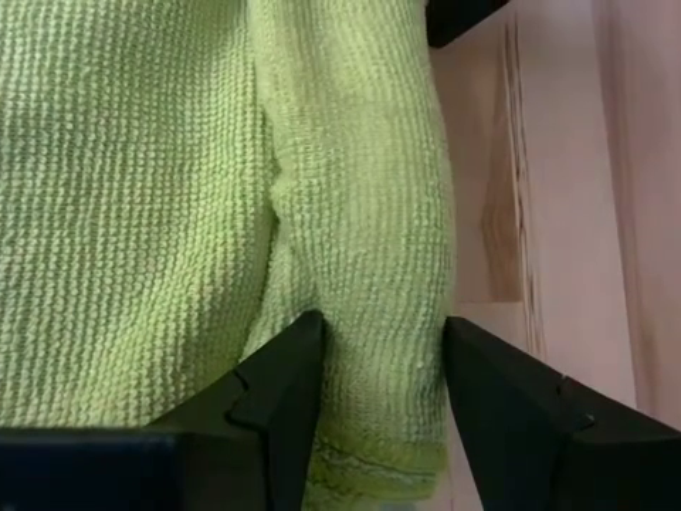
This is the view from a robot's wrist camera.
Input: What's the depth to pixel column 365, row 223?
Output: 10 centimeters
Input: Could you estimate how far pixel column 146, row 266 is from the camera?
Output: 11 centimeters
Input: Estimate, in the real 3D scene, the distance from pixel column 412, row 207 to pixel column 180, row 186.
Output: 6 centimeters
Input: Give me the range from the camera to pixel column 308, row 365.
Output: 8 centimeters
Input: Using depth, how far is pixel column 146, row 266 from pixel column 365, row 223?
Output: 5 centimeters
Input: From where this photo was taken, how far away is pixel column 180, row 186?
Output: 11 centimeters
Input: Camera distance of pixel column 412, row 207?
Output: 10 centimeters
